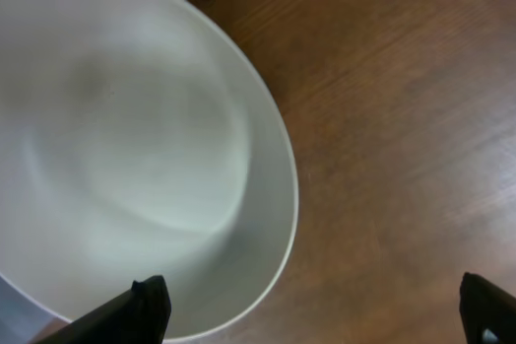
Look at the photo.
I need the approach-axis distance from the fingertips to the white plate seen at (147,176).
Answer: 12.5 cm.
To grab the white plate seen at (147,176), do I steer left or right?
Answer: Left.
